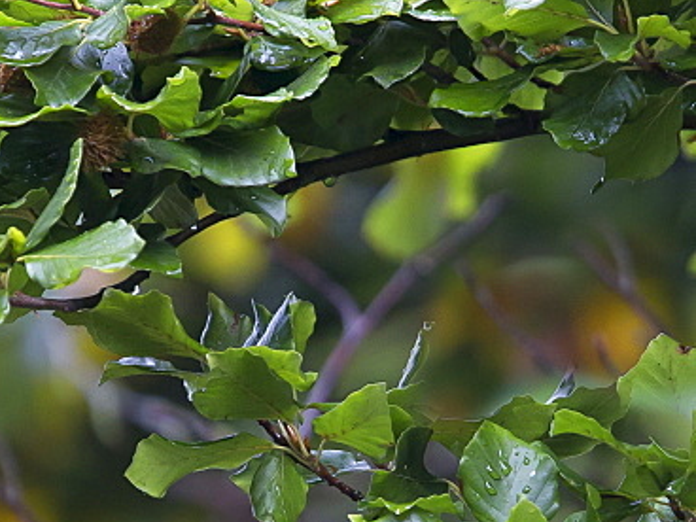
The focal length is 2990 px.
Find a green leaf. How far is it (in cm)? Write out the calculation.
Pixel: (226, 156)
Opposite edges: (133, 150), (294, 159)
Apparent size = √((294 - 133)² + (159 - 150)²) = 161 px
Actual size ≈ 5.3 cm
Depth = focal length × actual size / apparent size = 2990 × 5.3 / 161 = 98.4 cm
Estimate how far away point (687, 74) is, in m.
1.011
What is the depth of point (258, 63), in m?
0.993
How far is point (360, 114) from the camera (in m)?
1.037
